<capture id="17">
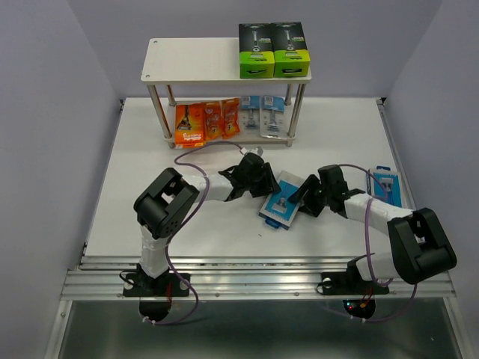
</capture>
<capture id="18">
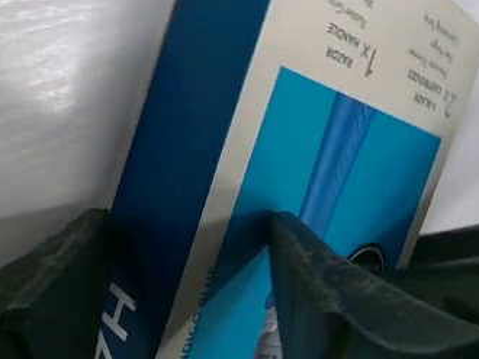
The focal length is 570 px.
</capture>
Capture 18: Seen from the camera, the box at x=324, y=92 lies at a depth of 143 mm.
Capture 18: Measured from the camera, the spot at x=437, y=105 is 187 mm away.
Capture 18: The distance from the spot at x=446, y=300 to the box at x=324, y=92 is 72 mm.
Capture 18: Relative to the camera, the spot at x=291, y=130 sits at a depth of 139 mm.
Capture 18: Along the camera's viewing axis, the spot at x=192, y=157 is 132 mm out.
